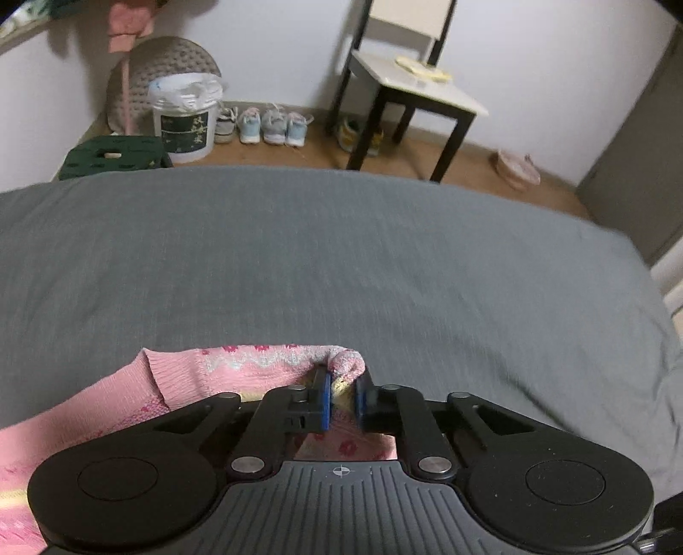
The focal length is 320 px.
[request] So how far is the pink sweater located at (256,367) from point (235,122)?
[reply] 1209 millimeters
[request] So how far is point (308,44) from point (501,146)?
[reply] 1216 millimeters
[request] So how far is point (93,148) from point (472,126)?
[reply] 1671 millimeters
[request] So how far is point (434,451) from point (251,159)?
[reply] 1200 millimeters
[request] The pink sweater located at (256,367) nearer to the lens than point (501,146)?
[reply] yes
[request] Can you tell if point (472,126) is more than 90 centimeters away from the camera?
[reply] yes
